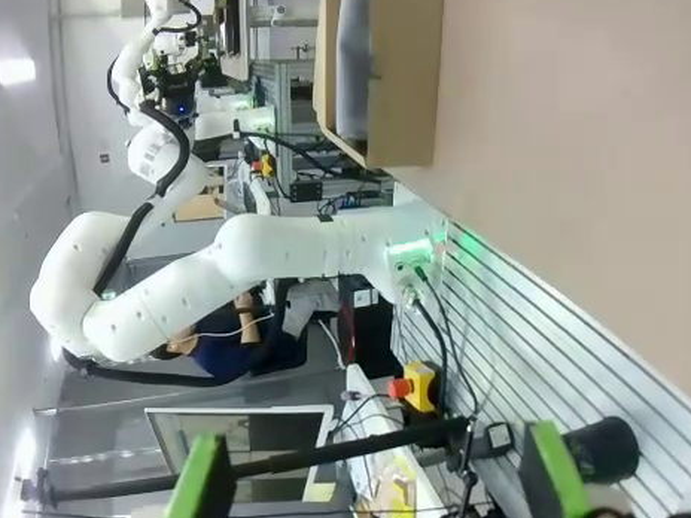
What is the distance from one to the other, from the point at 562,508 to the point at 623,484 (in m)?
0.560

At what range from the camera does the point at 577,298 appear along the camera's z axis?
1.356 ft

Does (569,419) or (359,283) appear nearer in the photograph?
(569,419)

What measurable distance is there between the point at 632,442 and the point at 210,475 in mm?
545

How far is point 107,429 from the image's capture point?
10.532 feet

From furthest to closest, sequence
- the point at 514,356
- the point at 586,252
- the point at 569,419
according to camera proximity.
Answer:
the point at 514,356, the point at 569,419, the point at 586,252

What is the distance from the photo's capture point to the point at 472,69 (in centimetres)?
52.6

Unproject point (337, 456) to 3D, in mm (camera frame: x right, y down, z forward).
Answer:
(-10, 242, 632)

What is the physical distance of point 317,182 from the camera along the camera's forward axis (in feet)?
8.262

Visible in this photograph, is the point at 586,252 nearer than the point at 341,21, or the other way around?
the point at 586,252

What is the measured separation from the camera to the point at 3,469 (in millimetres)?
2345

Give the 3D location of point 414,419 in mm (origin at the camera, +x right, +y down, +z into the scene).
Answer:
(134, 307, 999)

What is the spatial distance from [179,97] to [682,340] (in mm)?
980

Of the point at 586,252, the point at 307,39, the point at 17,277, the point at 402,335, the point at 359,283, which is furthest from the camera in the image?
the point at 307,39

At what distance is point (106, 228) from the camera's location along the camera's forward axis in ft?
3.185

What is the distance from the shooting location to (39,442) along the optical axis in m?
2.893

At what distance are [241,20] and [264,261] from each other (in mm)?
1590

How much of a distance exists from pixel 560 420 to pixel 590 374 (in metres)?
0.097

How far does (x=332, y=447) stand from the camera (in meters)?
0.629

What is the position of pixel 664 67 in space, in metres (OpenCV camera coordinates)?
(0.207, -0.129, 0.294)

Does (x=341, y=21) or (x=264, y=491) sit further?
(x=264, y=491)

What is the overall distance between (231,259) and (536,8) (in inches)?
24.22

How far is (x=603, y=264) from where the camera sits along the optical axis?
0.380 metres
